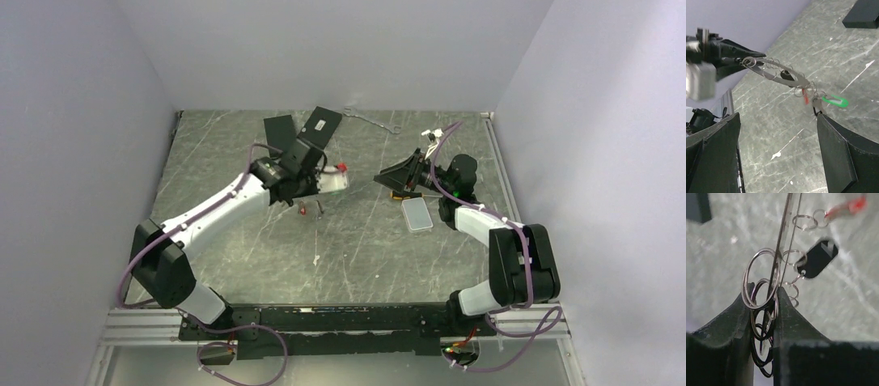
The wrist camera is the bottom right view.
The black key at (817, 257) is approximately 3.1 cm in width.
Measured from the camera, the black key at (817, 257) is 32.1 cm away.
